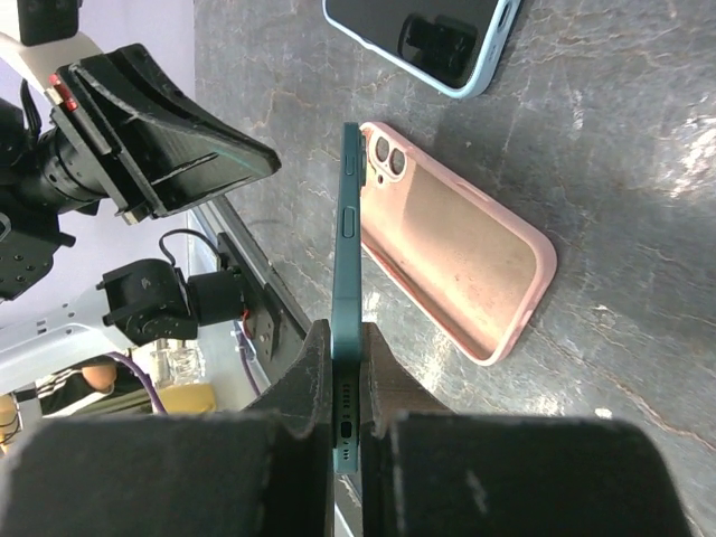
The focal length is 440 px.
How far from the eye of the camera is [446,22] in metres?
0.200

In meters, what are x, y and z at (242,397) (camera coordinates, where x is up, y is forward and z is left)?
(-0.194, 0.663, 0.173)

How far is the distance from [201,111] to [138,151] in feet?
0.155

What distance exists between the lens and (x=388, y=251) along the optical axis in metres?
0.284

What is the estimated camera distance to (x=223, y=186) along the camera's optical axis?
28.1cm

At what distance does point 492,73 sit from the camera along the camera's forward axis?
0.194 metres

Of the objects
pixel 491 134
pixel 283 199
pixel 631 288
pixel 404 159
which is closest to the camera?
pixel 631 288

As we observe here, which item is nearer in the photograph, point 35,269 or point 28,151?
point 28,151

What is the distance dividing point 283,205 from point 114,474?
0.400 metres

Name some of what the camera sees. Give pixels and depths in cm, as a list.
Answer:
- phone [347,257]: 12.6 cm
- case [459,252]: 23.3 cm

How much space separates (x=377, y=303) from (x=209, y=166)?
144 millimetres

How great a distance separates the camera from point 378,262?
0.279m

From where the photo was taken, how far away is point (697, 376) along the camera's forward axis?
0.148 metres

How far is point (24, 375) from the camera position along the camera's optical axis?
43.4 centimetres

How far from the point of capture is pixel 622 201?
159 mm

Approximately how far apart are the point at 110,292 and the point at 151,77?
264 mm

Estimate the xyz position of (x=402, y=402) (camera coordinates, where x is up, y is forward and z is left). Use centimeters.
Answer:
(-2.4, 8.0, -0.9)

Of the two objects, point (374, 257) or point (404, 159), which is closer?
point (404, 159)
